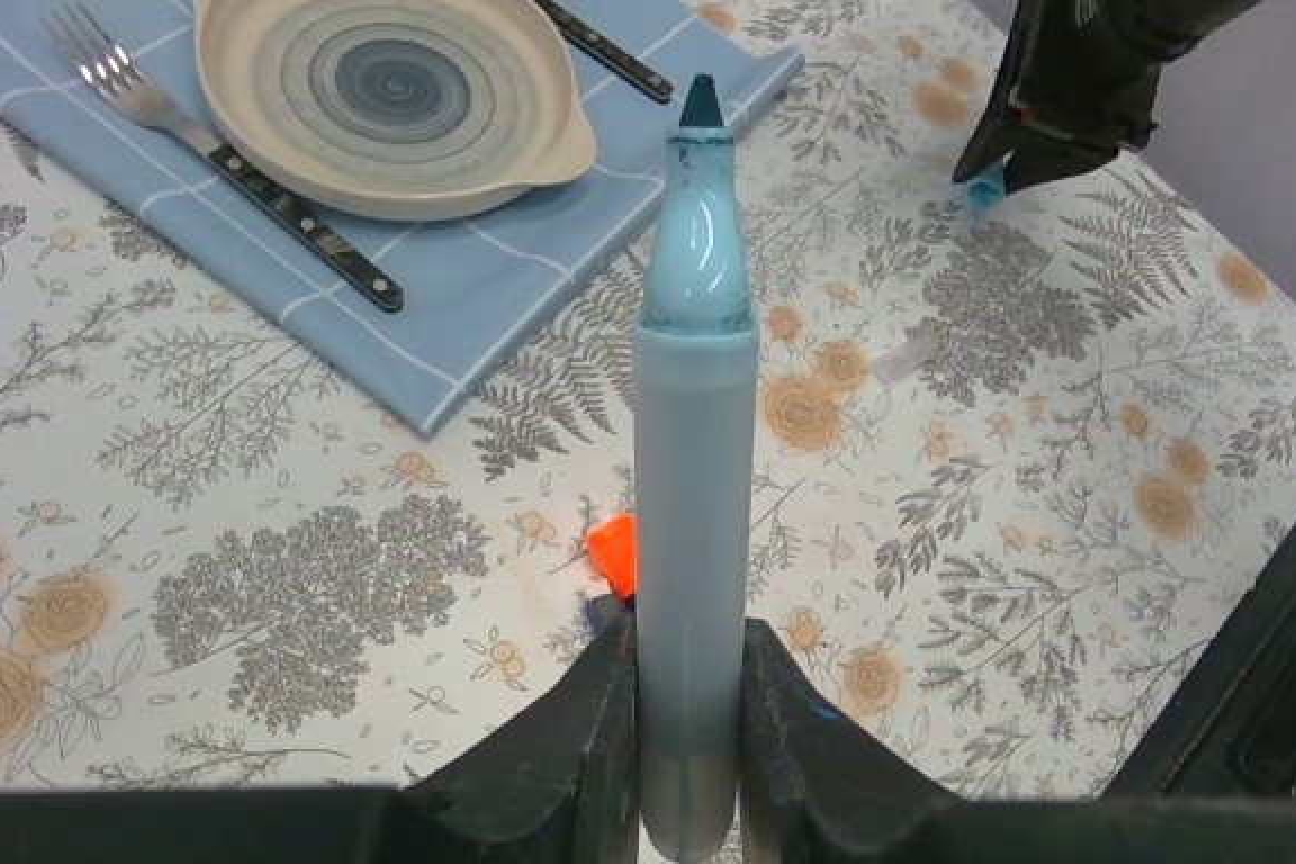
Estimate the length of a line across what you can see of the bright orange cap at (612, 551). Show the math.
Real size ~ 3.1 cm
Edge pixels: (612, 520), (612, 590)
Size in the image = 590 - 520 = 70 px
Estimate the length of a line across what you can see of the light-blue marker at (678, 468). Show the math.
Real size ~ 1.4 cm
Edge pixels: (635, 468), (750, 468)
Size in the image = 750 - 635 = 115 px
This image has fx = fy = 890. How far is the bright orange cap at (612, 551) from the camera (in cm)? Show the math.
Distance from the camera = focal length * real size / size in the image = 890 * 3.1 / 70 = 39.4 cm
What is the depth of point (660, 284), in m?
0.095
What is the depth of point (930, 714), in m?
0.408
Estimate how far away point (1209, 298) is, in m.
0.579
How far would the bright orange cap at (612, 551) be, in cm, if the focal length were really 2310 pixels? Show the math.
Distance from the camera = focal length * real size / size in the image = 2310 * 3.1 / 70 = 102.3 cm
